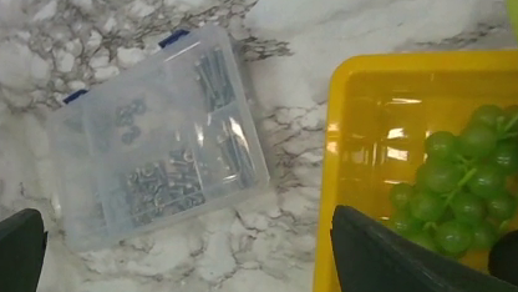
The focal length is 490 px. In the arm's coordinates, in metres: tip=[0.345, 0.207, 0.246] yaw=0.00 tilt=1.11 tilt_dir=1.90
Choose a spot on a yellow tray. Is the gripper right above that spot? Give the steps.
Yellow tray: pixel (390, 100)
Where the gripper would land: (376, 218)
Offset right in the picture ≈ 0.018 m
Offset up in the picture ≈ 0.077 m
Picture right, in the arm's axes = (cos(yaw), sin(yaw)) = (cos(0.00), sin(0.00)) = (1.000, 0.000)
Picture up, in the arm's axes = (-sin(yaw), cos(yaw)) = (0.000, 1.000)
Move = offset right × picture right + offset up × picture up = 0.018 × (1.000, 0.000) + 0.077 × (0.000, 1.000) = (0.018, 0.077) m
Target = tip + move = (0.345, 0.207) + (0.018, 0.077) = (0.363, 0.284) m
Distance to move = √(0.018² + 0.077²) = 0.079 m
Lined up (within 0.02 m)? 0.079 ≥ 0.02, so no
